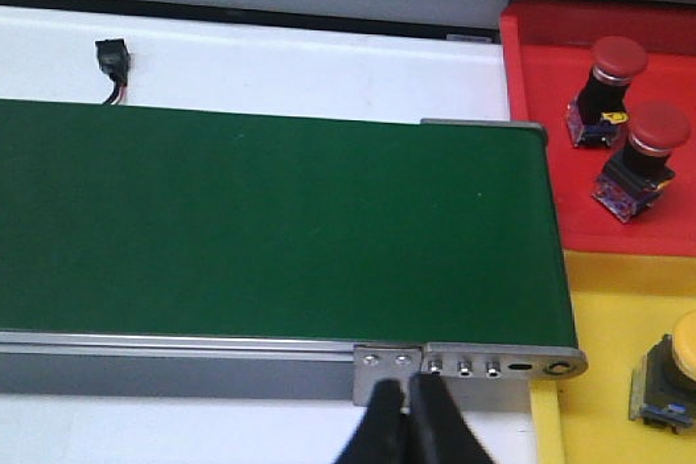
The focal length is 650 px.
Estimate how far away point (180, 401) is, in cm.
35.8
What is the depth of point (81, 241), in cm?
32.9
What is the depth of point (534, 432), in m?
0.33
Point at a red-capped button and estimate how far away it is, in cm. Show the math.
Position in the image: (620, 57)
Opposite edges: (593, 56), (646, 56)
Size in the image = 646 − 593 = 53 px
Actual size ≈ 3.5 cm
Distance from the camera = focal length × actual size ÷ size in the image = 650 × 3.5 ÷ 53 = 42.9 cm
